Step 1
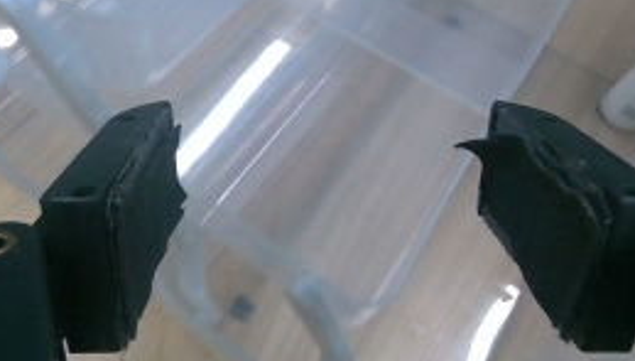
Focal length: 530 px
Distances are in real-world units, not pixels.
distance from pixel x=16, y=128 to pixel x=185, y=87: 4 inches
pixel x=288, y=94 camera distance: 13 inches
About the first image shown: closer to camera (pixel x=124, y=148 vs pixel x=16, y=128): pixel x=124, y=148
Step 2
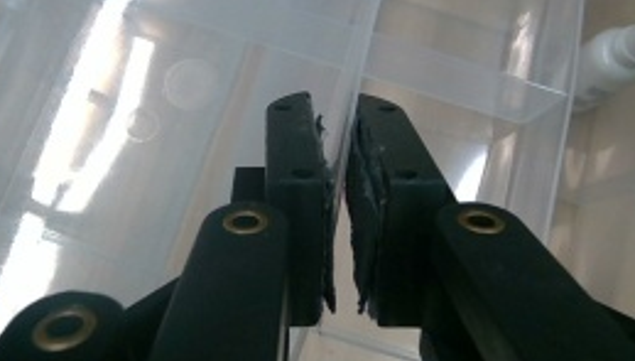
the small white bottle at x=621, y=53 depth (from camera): 10 inches
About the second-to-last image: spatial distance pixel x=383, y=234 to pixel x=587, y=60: 8 inches
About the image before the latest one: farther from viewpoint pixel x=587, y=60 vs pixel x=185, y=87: pixel x=587, y=60
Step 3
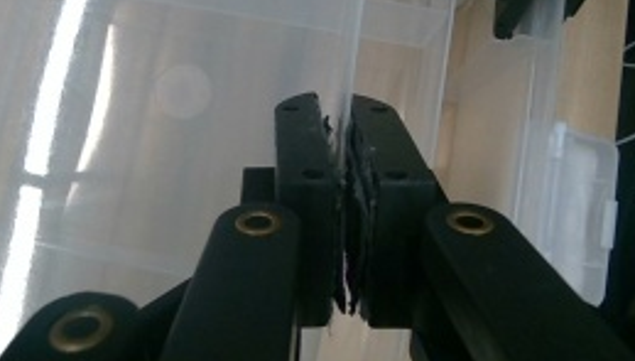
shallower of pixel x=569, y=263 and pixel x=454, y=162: pixel x=569, y=263
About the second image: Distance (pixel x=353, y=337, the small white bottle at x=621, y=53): 8 inches
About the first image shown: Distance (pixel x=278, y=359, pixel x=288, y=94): 6 inches
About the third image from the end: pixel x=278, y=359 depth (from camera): 11 inches
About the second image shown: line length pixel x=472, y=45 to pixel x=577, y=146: 3 inches
